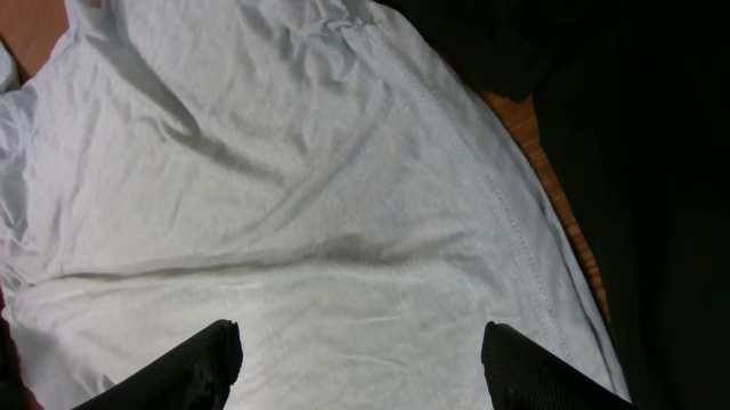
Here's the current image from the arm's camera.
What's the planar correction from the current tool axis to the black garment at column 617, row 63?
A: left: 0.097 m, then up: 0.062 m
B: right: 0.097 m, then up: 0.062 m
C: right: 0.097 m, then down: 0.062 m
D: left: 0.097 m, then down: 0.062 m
B
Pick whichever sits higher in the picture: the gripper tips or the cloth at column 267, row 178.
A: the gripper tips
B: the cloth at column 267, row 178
B
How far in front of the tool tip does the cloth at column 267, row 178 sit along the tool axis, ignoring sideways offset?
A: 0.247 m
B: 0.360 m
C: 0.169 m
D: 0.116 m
C
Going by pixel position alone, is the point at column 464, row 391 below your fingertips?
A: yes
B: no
A
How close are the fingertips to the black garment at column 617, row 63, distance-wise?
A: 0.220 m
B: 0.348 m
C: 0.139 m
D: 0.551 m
C
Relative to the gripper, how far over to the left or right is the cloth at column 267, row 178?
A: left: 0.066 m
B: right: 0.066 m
A
